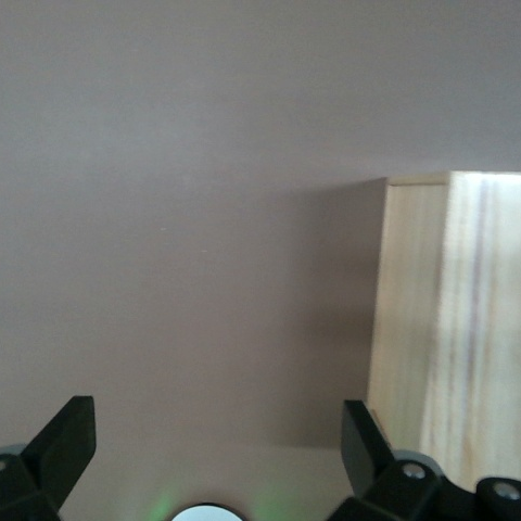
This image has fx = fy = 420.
1. how far forward along the gripper's axis is the box near (487, 326) relative to the finger tips
Options: 33.0 cm | 49.0 cm | 22.2 cm
22.2 cm
2. In this picture, the box near (487, 326) is left of the gripper or right?
Options: right | left
right
